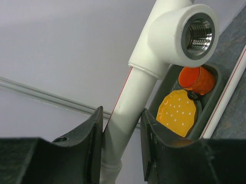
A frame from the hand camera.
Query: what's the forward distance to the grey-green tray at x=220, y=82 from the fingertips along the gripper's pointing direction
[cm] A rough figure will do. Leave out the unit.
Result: 21
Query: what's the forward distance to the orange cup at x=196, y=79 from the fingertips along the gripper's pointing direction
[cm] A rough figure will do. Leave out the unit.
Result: 24
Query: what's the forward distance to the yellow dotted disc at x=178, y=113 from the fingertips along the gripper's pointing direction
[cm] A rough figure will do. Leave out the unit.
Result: 21
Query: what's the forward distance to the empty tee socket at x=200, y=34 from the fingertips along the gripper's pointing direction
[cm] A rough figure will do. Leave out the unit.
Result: 2
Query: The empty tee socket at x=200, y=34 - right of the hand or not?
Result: Yes.
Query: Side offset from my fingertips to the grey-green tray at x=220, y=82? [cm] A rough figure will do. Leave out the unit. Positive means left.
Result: -27
